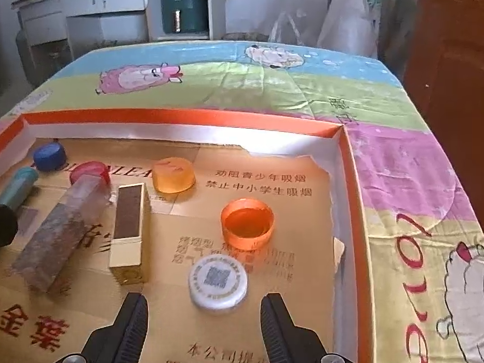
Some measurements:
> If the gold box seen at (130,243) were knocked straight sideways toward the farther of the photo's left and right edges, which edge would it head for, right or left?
right
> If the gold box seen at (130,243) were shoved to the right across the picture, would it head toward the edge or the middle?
the middle
